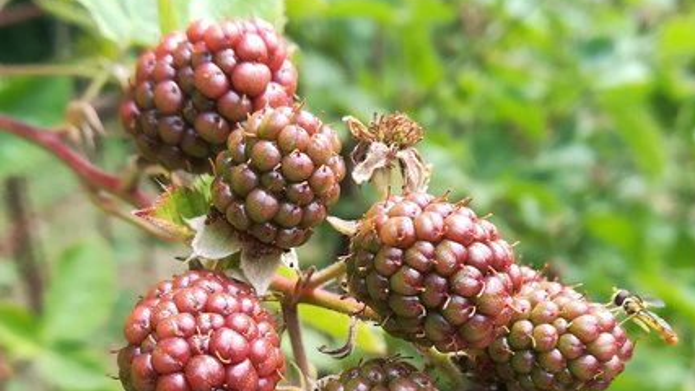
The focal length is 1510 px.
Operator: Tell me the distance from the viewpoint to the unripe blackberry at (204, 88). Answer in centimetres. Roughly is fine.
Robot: roughly 18 cm
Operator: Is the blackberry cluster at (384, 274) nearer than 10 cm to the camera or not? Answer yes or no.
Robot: no
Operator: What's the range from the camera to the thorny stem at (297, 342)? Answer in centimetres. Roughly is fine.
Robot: roughly 18 cm
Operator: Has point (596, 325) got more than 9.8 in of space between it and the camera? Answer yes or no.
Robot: no
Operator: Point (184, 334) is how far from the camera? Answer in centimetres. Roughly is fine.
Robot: roughly 16 cm
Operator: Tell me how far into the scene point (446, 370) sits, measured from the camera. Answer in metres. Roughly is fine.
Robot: roughly 0.18 m
